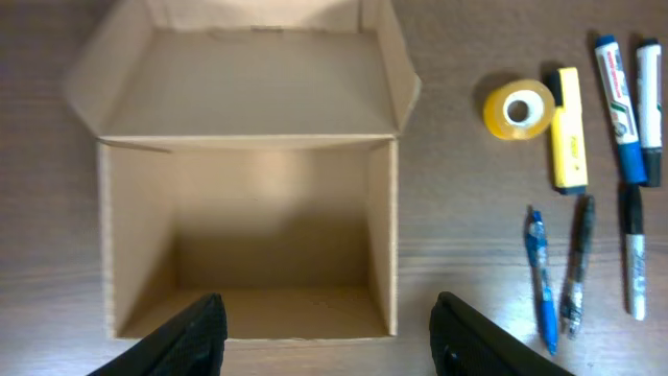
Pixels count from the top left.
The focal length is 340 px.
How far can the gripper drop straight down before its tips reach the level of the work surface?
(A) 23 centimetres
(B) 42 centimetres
(A) 23 centimetres

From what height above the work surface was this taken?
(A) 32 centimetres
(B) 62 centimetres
(A) 32 centimetres

